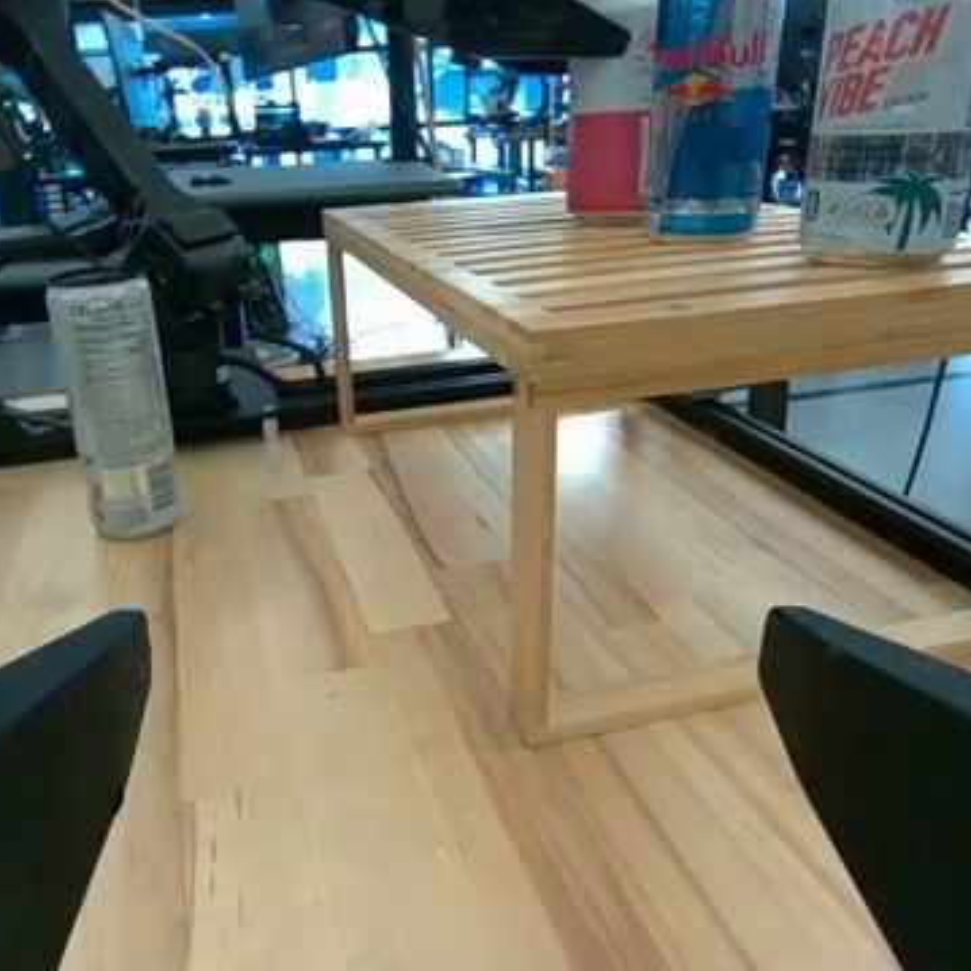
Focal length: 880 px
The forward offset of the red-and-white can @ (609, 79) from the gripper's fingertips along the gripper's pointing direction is 39.5 cm.
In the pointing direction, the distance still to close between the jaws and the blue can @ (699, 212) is 32.7 cm.
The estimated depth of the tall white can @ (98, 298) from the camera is 47.6 cm.
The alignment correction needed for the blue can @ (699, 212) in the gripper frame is 13.5 cm to the right and 3.4 cm up.
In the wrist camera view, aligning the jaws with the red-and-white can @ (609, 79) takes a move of 10.5 cm to the right and 9.5 cm up.
